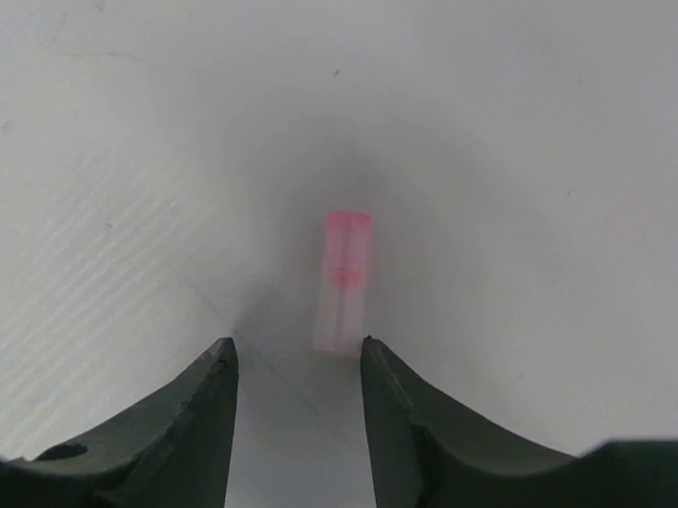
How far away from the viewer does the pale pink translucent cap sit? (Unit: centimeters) 15.6 cm.
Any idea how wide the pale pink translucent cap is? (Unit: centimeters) 1.2 cm.
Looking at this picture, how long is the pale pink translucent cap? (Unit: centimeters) 4.1 cm.
